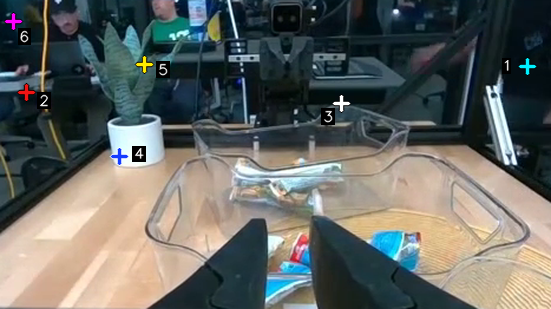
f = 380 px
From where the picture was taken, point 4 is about 26.3 in away.
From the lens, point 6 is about 126.8 in away.
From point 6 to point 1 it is 150.4 in.
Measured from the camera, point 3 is 41.8 in away.
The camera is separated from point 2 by 76.3 in.
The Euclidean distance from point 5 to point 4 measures 6.7 in.
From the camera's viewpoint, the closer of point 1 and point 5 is point 5.
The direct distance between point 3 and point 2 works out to 69.1 in.
